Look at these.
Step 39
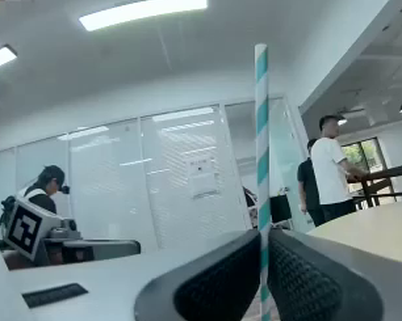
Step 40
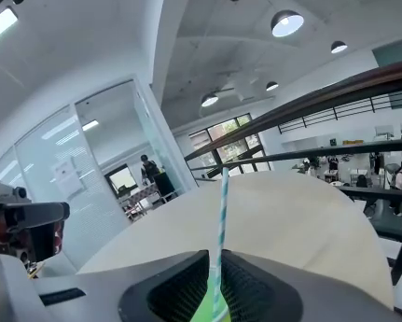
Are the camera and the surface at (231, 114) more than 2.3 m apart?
Yes.

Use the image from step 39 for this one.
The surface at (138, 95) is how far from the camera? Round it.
I'd say 2.7 m.

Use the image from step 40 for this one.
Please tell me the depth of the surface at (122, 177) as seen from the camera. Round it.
Estimated at 4.1 m.

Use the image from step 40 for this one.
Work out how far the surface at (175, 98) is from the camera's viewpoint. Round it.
Around 4.4 m.

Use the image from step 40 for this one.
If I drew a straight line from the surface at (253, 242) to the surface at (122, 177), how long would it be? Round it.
About 4.6 m apart.

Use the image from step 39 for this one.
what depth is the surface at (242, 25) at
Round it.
I'd say 2.4 m.

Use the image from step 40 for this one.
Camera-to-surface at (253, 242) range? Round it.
Roughly 0.2 m from the viewpoint.

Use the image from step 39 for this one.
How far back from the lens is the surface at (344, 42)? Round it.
Looks like 1.2 m.

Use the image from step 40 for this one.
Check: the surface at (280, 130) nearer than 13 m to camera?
Yes.

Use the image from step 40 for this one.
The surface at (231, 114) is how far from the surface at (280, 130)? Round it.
I get 2.9 m.

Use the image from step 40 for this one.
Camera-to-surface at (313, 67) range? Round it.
3.7 m, roughly.

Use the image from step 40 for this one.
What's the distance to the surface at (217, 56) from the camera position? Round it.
3.4 m or so.

